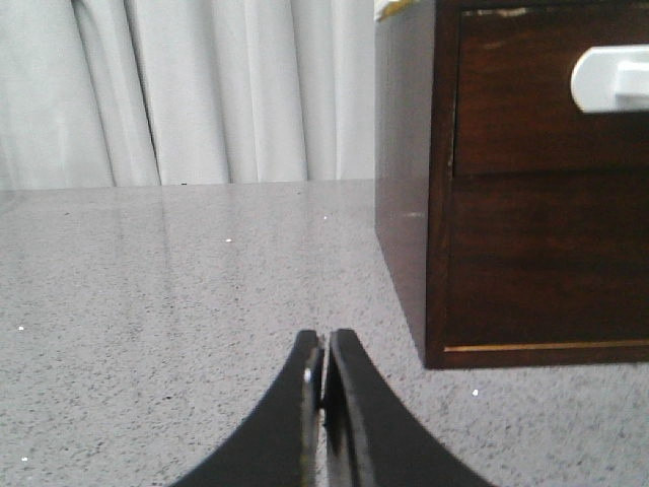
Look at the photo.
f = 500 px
1. Please say whether the drawer at pixel (553,91) lies to the right of the robot's hand.
(A) Yes
(B) No
(A) Yes
2. How far in front of the end effector tip, along its axis, is the drawer at pixel (553,91)?
(A) 34.1cm
(B) 16.1cm
(B) 16.1cm
